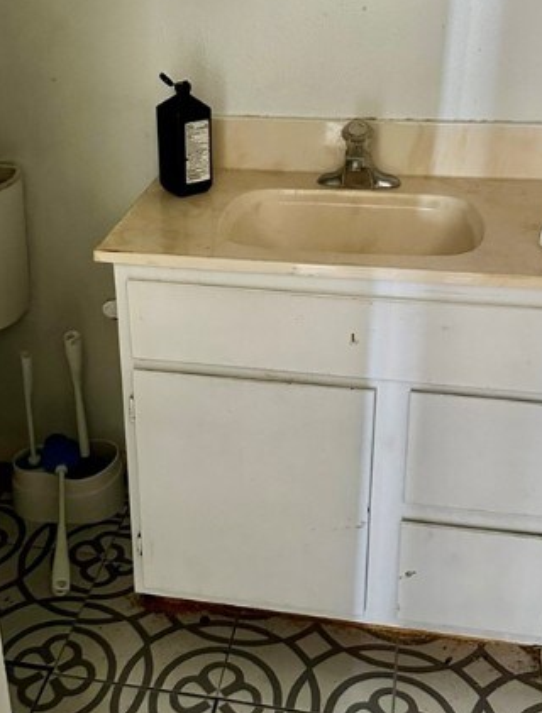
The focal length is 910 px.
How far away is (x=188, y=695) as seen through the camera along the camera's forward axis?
1.69 metres

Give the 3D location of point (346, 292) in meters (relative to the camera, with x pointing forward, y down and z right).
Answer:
(1.42, -0.10, 0.12)

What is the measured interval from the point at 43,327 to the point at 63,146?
0.43 m

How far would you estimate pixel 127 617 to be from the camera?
72.8 inches

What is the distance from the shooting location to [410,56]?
5.39 feet

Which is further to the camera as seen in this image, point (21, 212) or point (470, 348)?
point (21, 212)

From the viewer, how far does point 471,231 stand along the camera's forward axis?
1.61 m

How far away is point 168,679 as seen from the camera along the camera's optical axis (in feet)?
5.63

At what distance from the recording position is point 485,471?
1.53 meters

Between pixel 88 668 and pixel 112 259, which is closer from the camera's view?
pixel 112 259

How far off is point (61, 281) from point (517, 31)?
107 centimetres

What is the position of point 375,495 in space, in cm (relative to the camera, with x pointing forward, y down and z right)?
(158, 23, 18)

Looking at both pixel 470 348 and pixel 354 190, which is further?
pixel 354 190

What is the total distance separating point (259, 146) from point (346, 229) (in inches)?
9.6

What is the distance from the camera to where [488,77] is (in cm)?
164

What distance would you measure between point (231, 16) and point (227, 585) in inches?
41.8

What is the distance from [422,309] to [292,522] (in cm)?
47

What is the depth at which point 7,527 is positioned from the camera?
82.0 inches

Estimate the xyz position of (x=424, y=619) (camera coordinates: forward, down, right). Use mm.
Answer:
(1684, 462, 272)

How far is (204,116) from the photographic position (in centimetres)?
161

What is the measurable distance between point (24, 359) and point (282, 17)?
36.2 inches
